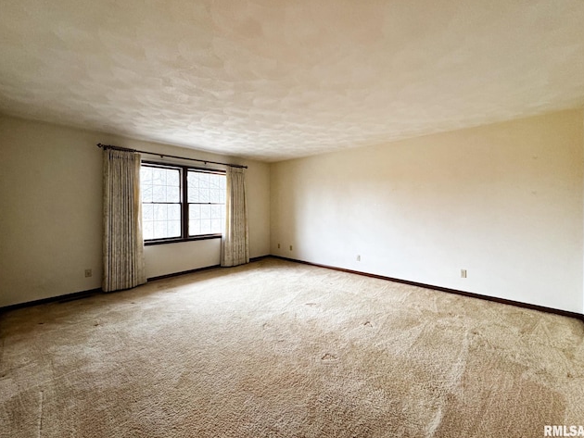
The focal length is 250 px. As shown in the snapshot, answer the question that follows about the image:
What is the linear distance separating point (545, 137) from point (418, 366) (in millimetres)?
3309

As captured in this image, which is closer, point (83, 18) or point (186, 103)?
point (83, 18)

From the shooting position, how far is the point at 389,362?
220cm

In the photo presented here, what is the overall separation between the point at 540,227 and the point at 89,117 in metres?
5.97

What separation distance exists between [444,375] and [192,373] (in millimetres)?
2018

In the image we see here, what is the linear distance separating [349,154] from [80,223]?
4763mm

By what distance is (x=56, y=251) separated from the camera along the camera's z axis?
12.0ft

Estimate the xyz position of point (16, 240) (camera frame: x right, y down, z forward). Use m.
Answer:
(-3.61, 0.28, 3.35)

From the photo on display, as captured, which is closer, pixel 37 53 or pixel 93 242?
pixel 37 53

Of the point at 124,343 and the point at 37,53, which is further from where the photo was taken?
the point at 124,343

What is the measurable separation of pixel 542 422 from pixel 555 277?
2459 mm

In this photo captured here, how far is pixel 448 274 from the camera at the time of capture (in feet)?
13.2

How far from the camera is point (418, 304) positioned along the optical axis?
3.51 meters

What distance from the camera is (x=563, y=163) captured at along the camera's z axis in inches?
123

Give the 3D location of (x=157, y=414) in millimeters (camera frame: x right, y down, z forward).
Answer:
(-867, 1259, 1643)

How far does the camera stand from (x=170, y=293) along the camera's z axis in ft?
13.1

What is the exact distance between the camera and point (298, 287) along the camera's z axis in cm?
426

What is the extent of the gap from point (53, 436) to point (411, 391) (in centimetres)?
228

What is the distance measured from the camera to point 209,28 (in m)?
1.64

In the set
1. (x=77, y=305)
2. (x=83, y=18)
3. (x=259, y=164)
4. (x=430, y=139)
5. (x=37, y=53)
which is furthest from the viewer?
(x=259, y=164)

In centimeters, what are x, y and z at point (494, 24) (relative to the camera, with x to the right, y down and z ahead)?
(128, -123, 160)

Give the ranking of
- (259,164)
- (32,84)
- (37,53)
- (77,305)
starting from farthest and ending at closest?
(259,164)
(77,305)
(32,84)
(37,53)

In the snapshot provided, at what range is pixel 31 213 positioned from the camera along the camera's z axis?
11.3 feet
